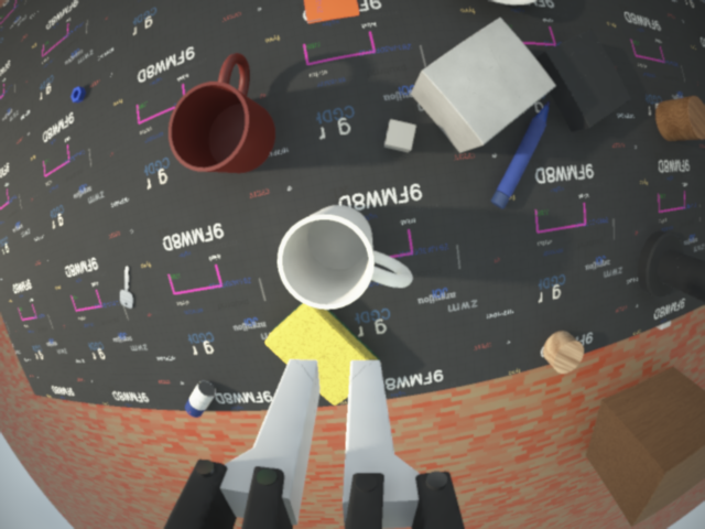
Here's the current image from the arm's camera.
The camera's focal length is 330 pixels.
Please determine whether the box located at (481, 86) is closer to the camera than the block located at (400, 136). True or false? true
How far away does the spot at pixel (102, 257) sit from the point where this was shot? No need to be exact. approx. 14 in
I need the actual distance from the cylinder located at (563, 352) to the sponge located at (322, 345), not the on-screen one. No need to be exact. approx. 11 in
What's the spatial distance between the mug located at (334, 259) and the block located at (400, 136)? No need to be exact. approx. 5 in
Say the depth of the cylinder located at (563, 352). No need to be exact. approx. 12 in
If you measured straight from the battery located at (199, 399) to the box located at (481, 86) with a ruler, what would you get? No need to be exact. approx. 17 in
Please compute the straight-line distance between the spot at pixel (437, 349) and the marker located at (521, 159). No need to be exact. approx. 9 in
